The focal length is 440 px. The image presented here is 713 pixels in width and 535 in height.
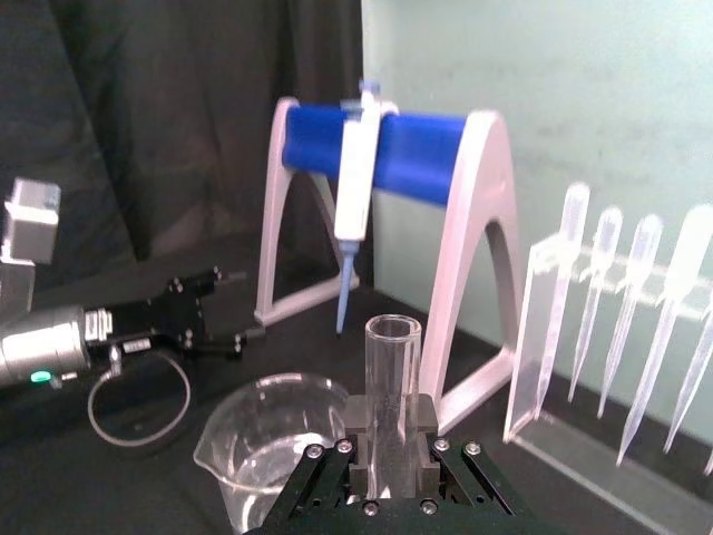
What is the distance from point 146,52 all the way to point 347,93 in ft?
1.177

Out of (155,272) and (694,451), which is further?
(155,272)

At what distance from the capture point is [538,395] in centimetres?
37.0

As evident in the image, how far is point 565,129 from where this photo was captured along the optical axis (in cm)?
65.2

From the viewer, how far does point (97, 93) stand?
663 millimetres

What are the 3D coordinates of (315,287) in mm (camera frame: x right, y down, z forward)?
(-59, 28, 654)

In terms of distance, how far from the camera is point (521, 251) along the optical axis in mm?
789

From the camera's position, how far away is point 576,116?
63.4cm

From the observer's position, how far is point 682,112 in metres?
0.543

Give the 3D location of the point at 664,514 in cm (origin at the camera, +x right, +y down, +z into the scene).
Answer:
(22.9, 18.3, 32.3)

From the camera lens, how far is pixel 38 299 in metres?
0.684

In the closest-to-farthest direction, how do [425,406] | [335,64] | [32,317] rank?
[425,406] → [32,317] → [335,64]

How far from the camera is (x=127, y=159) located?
0.725 meters

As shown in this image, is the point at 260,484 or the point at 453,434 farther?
the point at 453,434

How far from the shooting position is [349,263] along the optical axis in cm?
42.0

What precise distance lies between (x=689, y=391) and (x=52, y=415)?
1.830 feet

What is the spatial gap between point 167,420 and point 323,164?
30.5 centimetres

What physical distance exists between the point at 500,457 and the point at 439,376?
92mm

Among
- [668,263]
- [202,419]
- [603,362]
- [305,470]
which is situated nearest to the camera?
[305,470]

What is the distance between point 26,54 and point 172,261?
358mm

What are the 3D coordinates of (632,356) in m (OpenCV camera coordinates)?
(0.445, 0.141, 0.701)

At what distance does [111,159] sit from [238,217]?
0.833ft

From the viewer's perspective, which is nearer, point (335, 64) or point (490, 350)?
point (490, 350)
